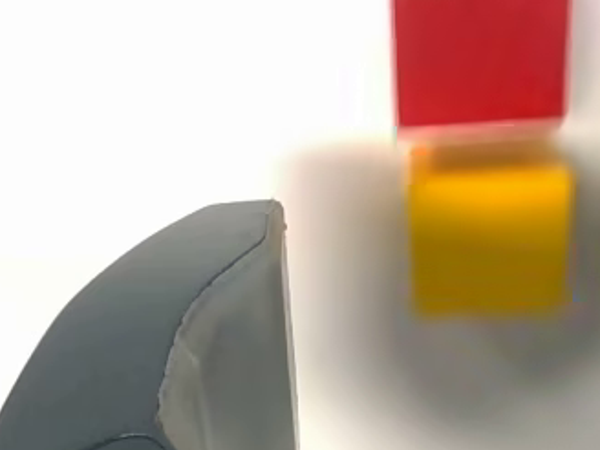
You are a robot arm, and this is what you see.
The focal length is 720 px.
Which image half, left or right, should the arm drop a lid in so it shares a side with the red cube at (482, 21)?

right

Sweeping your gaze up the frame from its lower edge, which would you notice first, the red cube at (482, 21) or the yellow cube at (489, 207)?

the yellow cube

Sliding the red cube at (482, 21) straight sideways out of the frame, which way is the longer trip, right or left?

left

